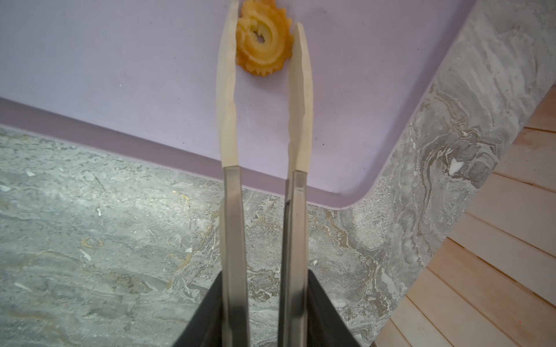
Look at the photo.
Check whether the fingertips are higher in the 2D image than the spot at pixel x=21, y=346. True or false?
True.

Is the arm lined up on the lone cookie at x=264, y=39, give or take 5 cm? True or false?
false

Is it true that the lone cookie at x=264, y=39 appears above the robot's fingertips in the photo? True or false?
True.

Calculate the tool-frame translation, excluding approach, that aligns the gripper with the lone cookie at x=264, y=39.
The gripper should go 0.7 cm left and 10.2 cm up.

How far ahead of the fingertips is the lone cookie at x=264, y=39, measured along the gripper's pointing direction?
Looks like 8.0 cm.

